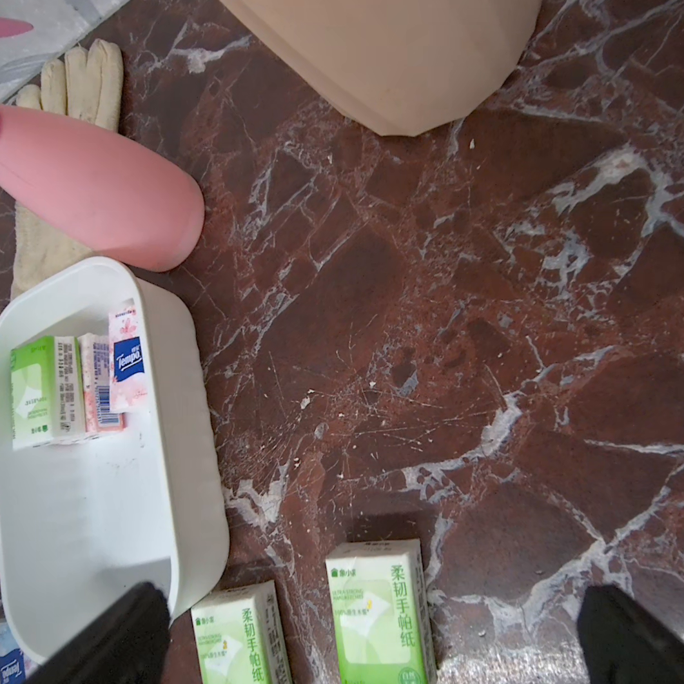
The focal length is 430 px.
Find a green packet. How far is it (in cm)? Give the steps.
Location: (242, 657)
Opposite edges: (200, 668), (285, 652)
Span in pixels = sqrt((285 - 200)^2 + (668 - 652)^2) = 86 px
True span: about 5.6 cm
Distance = focal length * true span / span in pixels = 430 * 5.6 / 86 = 28.0 cm
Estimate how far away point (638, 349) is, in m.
0.240
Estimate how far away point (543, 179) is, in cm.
26.6
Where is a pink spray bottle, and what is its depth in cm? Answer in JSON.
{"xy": [97, 184], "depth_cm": 28.3}
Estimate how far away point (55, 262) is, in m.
0.407
